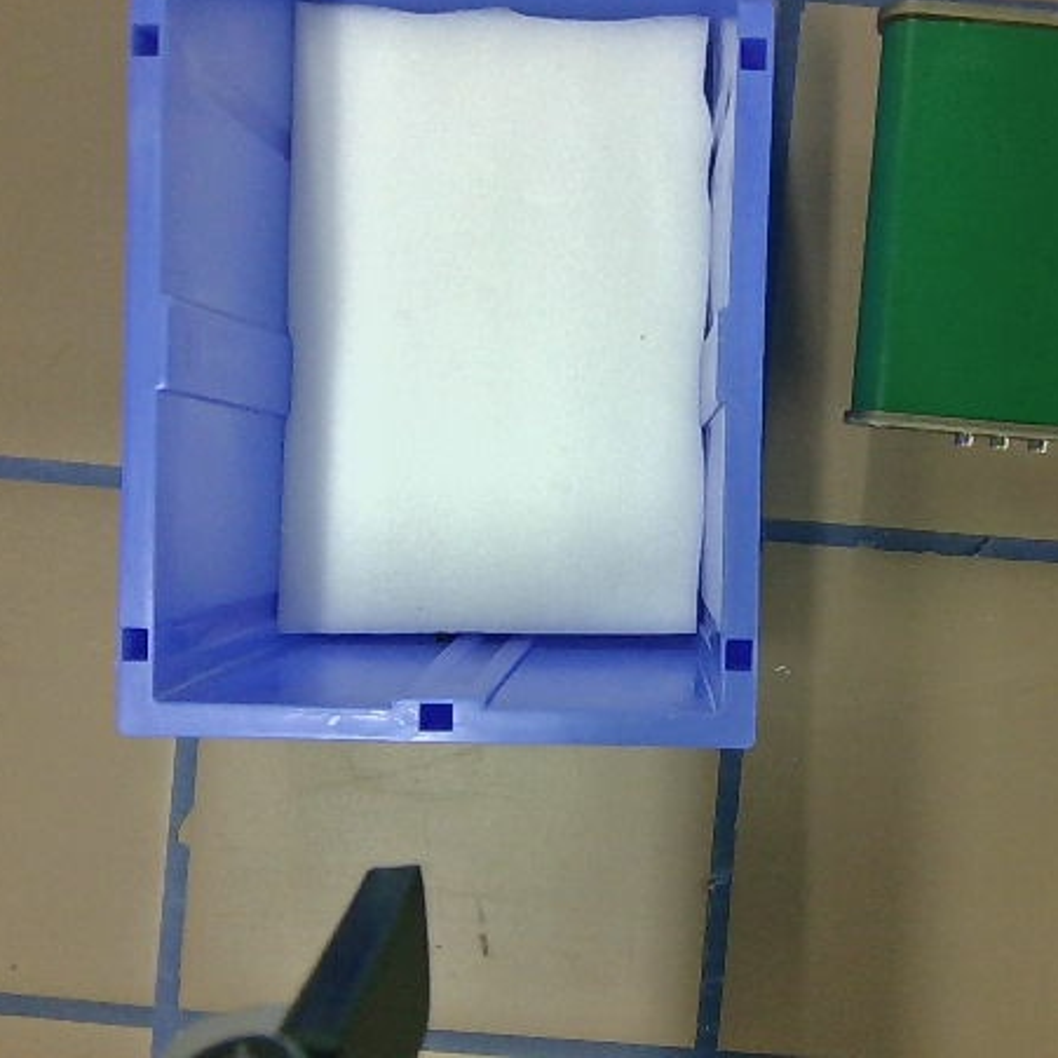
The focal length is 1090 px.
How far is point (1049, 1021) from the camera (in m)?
0.483
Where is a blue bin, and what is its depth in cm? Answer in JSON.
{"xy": [207, 669], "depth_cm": 37.7}
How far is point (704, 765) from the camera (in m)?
0.482
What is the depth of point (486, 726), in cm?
34.0
